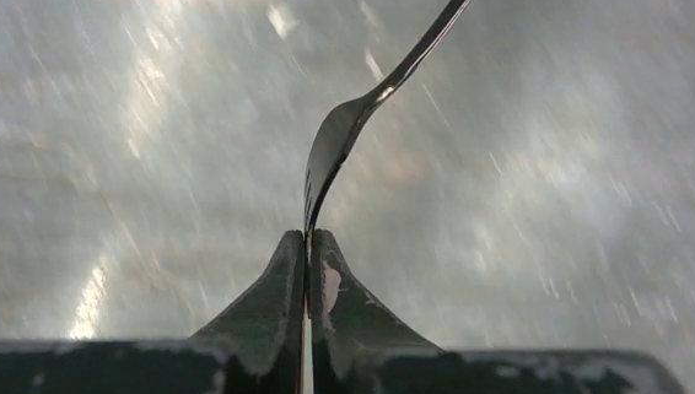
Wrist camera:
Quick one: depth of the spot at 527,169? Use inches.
11.2in

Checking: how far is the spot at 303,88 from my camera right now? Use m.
0.245m

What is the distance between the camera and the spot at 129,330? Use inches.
12.3in

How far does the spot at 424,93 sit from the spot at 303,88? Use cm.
5.7cm

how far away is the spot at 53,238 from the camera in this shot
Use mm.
272mm

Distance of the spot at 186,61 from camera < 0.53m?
Yes

